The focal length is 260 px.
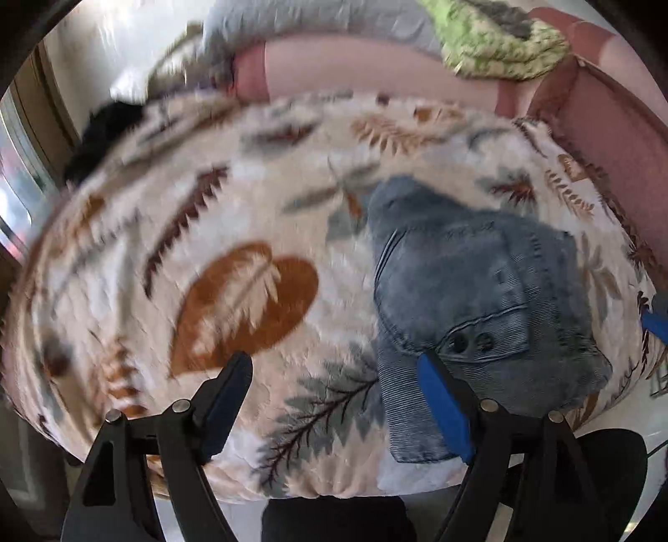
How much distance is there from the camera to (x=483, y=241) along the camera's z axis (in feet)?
0.617

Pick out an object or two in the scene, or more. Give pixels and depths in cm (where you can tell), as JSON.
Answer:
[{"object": "dark garment", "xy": [105, 134]}, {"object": "pink bolster", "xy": [355, 71], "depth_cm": 44.6}, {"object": "leaf-print bedspread", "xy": [251, 292], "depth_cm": 21.5}]

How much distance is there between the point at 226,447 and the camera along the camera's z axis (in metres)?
0.155

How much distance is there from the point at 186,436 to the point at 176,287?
0.198 metres

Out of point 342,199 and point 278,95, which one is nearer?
point 342,199

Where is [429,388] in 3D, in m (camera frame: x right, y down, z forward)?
(0.041, 0.043, 0.097)

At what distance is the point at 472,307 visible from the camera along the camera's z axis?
167 mm

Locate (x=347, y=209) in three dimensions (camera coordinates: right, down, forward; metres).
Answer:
(0.016, -0.083, 0.269)

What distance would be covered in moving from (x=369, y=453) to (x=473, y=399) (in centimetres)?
11.9

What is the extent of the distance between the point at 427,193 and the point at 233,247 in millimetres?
199

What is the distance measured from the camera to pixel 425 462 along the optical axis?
0.124 m

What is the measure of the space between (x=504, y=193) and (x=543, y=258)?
17.1 cm

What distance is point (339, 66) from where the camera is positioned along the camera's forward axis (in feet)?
1.436

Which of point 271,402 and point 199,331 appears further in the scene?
point 199,331

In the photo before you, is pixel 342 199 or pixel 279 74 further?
pixel 279 74

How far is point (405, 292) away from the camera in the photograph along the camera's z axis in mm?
183

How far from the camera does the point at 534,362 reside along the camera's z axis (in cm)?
14.3

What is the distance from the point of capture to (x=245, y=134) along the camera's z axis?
0.377m
